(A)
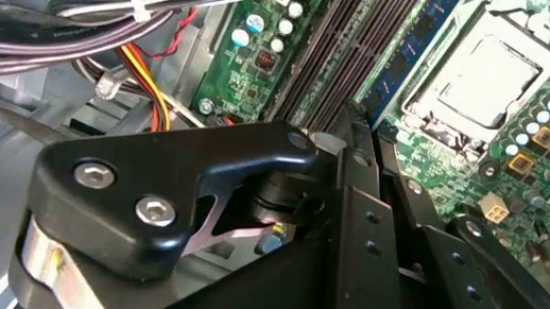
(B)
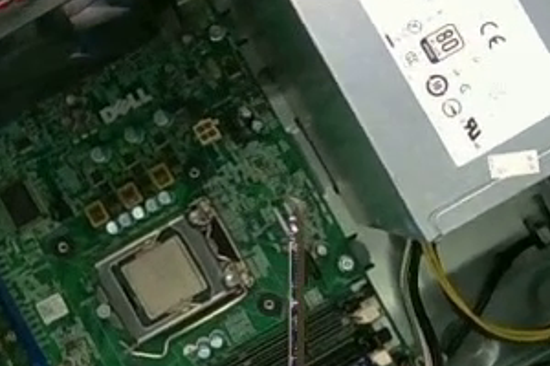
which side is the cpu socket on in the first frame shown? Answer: right
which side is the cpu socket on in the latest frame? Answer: left
